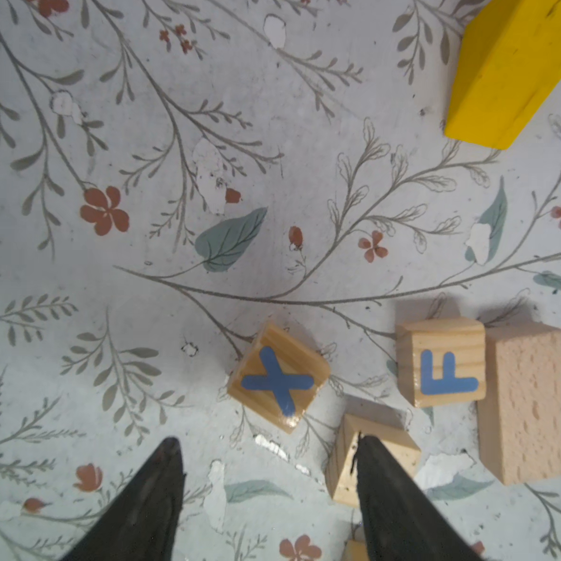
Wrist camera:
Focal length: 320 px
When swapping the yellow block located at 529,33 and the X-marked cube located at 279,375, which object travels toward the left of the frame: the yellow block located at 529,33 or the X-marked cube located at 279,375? the yellow block
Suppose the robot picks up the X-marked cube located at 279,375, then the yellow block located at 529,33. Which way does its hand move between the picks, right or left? right
